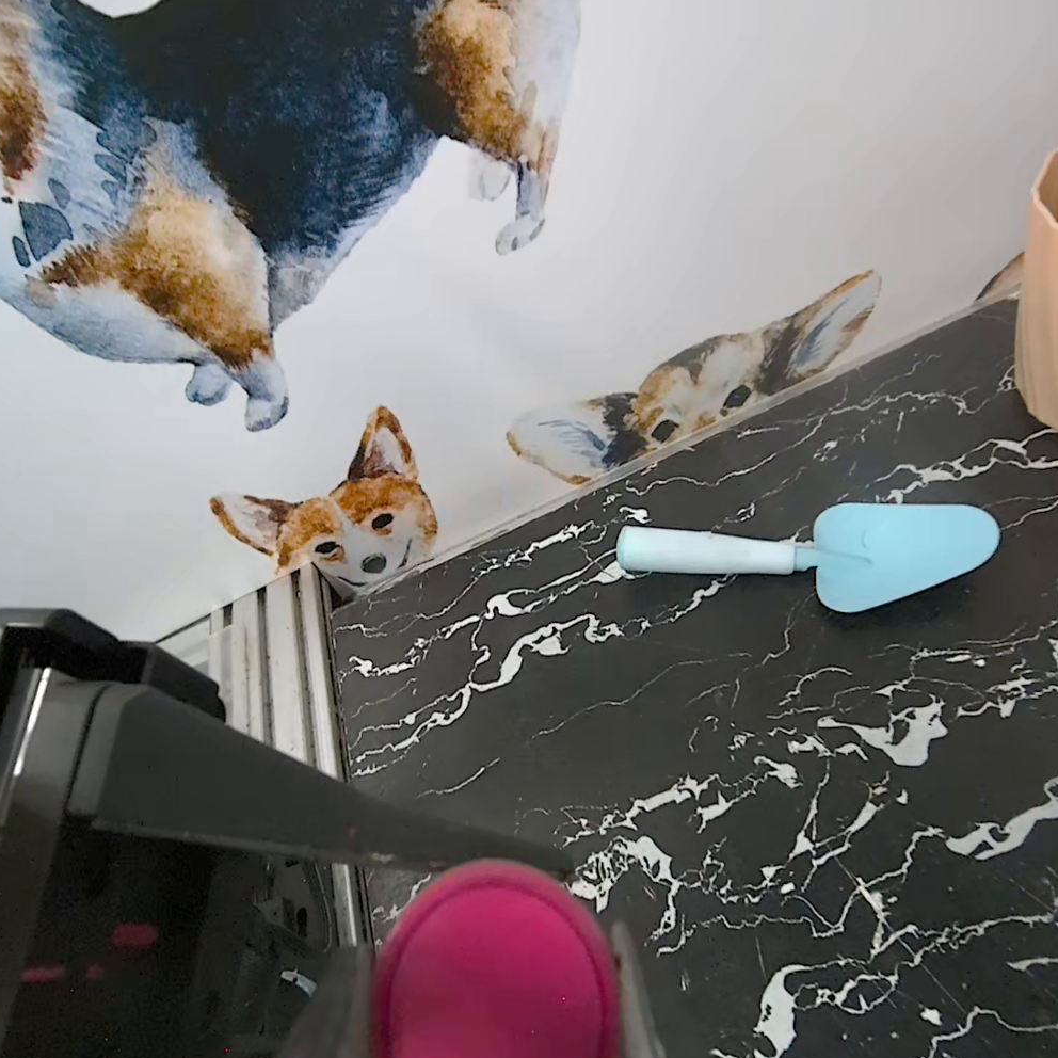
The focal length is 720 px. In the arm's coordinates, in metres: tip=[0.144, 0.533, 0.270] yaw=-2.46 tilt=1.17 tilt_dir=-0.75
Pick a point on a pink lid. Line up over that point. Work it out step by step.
Pink lid: at (496, 1009)
Spot straight below the gripper: (506, 986)
Gap right in the picture ≈ 0.000 m
Gap up in the picture ≈ -0.002 m
Picture right, in the arm's axes = (cos(yaw), sin(yaw)) = (cos(-2.46), sin(-2.46)) = (-0.777, -0.630)
Picture up, in the arm's axes = (-sin(yaw), cos(yaw)) = (0.630, -0.777)
Move = gap right × picture right + gap up × picture up = 0.000 × (-0.777, -0.630) + (-0.002) × (0.630, -0.777) = (-0.001, 0.002) m
Goal = tip + move = (0.144, 0.533) + (-0.001, 0.002) = (0.143, 0.535) m
Length of the move = √((-0.001)² + 0.002²) = 0.002 m
Lined up before moving (within 0.02 m)? 0.002 < 0.02, so yes
